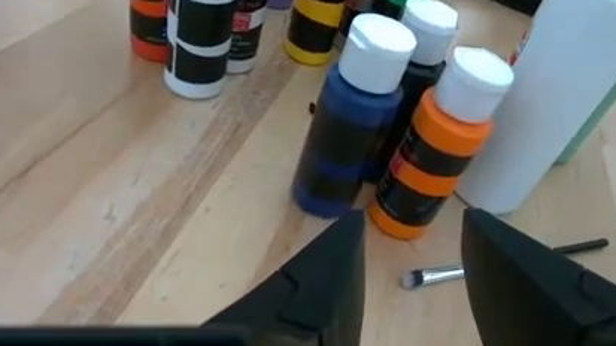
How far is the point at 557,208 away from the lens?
289 millimetres

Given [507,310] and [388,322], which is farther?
[388,322]

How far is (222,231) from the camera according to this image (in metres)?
0.226

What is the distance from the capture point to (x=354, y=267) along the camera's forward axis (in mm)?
81

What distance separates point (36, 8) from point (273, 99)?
15.6 cm

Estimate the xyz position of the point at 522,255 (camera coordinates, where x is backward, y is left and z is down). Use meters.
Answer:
(-0.077, -0.035, 0.014)

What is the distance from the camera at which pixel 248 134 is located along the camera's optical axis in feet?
0.896

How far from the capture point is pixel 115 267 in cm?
20.4

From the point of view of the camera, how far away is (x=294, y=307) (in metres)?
0.064

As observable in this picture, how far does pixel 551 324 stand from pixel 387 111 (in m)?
0.142

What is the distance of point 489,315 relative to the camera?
85mm

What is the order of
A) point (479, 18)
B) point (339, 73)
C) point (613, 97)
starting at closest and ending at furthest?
point (339, 73)
point (613, 97)
point (479, 18)

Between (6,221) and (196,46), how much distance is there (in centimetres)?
11.6

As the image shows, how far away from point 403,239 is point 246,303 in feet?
0.610

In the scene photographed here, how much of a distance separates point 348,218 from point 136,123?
19.1 cm

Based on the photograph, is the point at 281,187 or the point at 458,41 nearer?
the point at 281,187

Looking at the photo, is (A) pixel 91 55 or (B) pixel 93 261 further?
(A) pixel 91 55

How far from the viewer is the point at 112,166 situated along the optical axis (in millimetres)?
239

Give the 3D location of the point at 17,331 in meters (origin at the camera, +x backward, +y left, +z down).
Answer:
(-0.039, 0.021, 0.012)

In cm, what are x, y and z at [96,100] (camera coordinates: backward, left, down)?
(-26.6, 11.0, -3.8)

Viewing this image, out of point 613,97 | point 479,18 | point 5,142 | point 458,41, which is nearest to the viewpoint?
point 5,142

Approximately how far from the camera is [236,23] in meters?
0.280

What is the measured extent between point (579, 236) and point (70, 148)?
0.280 m
